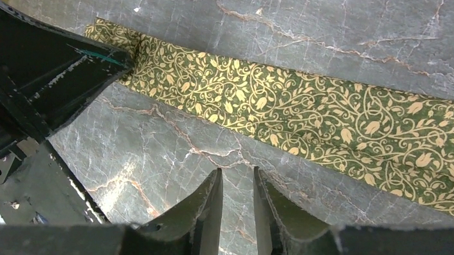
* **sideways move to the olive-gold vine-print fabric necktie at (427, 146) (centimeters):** right 9.3
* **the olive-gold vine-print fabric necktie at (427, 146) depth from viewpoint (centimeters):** 13.5
